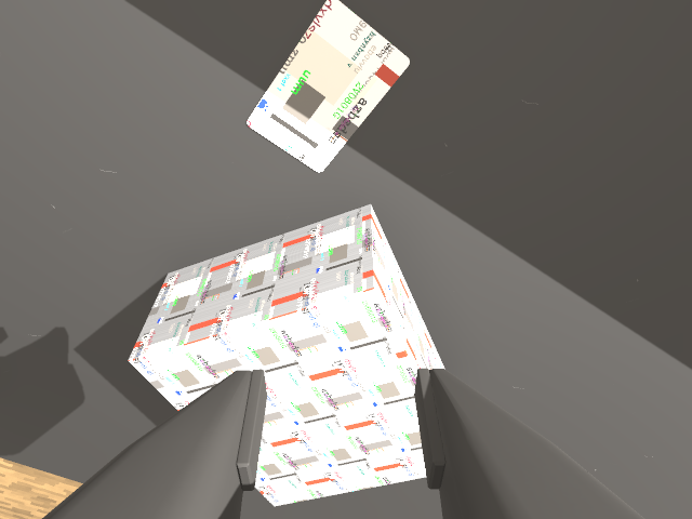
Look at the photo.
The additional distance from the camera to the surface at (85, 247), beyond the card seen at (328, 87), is 73 millimetres.
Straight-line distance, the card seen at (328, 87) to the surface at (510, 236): 158 millimetres.
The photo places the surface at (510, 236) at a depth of 345 millimetres.
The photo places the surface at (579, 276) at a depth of 365 millimetres.
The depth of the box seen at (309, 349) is 295 millimetres.
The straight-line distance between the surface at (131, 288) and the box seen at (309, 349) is 166 millimetres.
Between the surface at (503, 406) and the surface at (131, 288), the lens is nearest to the surface at (131, 288).
